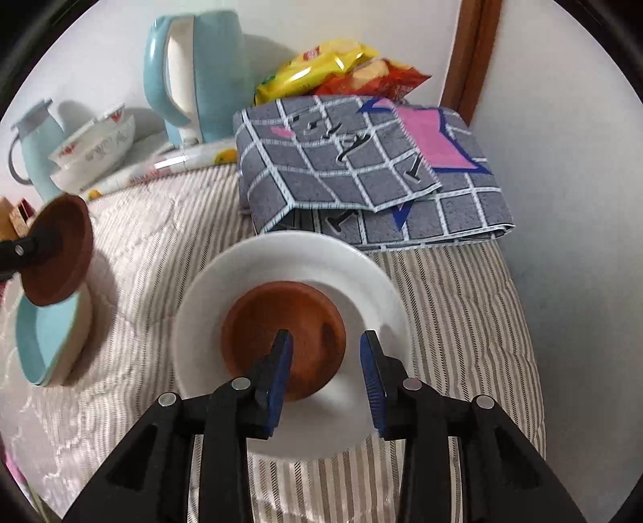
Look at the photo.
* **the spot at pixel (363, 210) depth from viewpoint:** 21.3cm
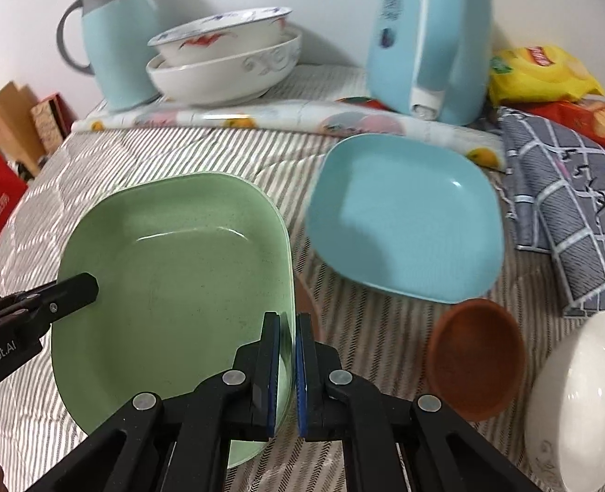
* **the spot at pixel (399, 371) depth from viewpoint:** 15.7cm
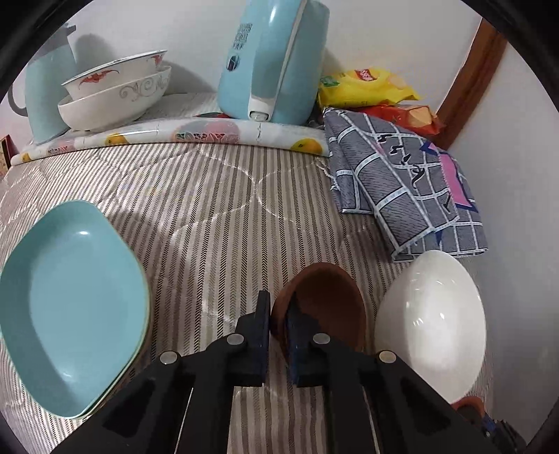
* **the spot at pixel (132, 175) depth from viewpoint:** 18.6cm
